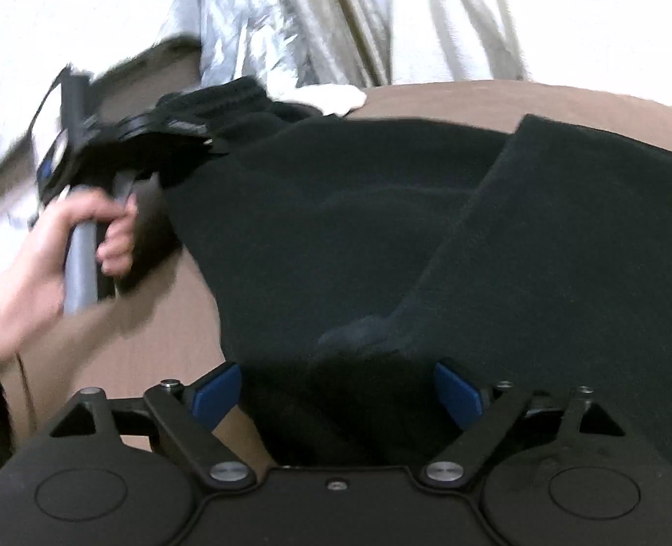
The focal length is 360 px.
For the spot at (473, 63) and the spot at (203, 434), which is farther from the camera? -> the spot at (473, 63)
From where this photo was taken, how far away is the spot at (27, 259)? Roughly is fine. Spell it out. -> eighteen centimetres
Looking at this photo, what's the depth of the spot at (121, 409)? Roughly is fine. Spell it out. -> seven centimetres
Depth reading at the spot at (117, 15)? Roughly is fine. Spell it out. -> sixty-two centimetres
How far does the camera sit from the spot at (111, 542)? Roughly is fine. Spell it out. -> three centimetres
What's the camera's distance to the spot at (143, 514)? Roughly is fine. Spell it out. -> four centimetres
